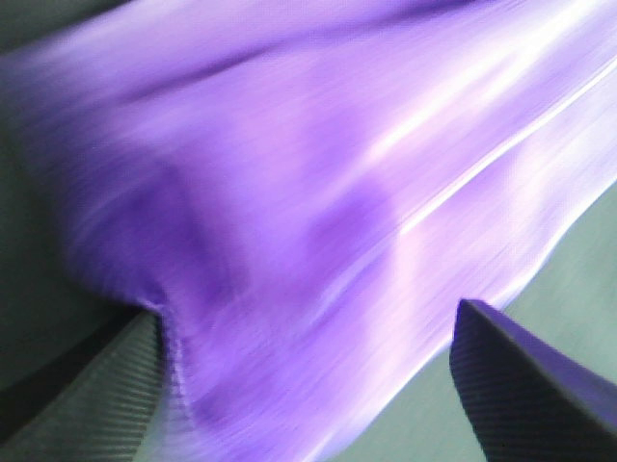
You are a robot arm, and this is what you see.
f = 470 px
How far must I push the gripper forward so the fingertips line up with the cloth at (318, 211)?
Still 1.9 cm.

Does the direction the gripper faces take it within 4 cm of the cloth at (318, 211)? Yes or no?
Yes

